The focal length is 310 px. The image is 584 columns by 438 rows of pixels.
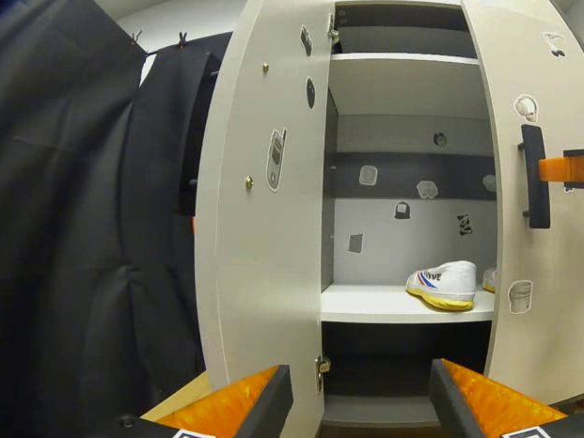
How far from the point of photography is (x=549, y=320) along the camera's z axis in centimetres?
27.6

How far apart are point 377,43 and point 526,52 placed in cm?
35.8

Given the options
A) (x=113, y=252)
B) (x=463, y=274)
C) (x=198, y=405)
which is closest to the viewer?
(x=198, y=405)

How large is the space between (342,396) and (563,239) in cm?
50.6

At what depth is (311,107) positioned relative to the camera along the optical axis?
1.136ft

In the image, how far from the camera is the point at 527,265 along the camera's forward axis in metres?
0.30

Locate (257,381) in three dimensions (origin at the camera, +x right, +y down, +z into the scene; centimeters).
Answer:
(-2.1, 8.9, 12.8)

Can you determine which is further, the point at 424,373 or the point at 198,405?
the point at 424,373

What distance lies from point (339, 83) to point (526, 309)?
1.801ft

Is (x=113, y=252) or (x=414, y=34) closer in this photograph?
(x=414, y=34)

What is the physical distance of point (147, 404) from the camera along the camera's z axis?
78.2 cm

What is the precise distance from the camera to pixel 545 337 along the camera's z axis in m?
0.28

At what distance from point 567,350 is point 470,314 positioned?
7.47 inches

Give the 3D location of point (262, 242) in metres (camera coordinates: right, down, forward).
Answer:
(-0.021, 0.018, 0.215)

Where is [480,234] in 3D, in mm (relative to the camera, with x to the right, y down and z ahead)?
(420, 38, 581)

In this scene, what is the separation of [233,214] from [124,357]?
926 mm

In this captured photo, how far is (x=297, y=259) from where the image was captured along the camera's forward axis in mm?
300

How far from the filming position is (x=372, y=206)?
65.2 cm

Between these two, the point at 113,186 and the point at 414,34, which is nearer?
the point at 414,34

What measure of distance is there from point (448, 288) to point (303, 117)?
0.31 metres

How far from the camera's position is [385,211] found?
2.116ft

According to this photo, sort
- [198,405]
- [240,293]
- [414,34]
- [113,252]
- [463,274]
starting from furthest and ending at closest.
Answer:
1. [113,252]
2. [414,34]
3. [463,274]
4. [240,293]
5. [198,405]

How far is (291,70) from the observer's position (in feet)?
0.85
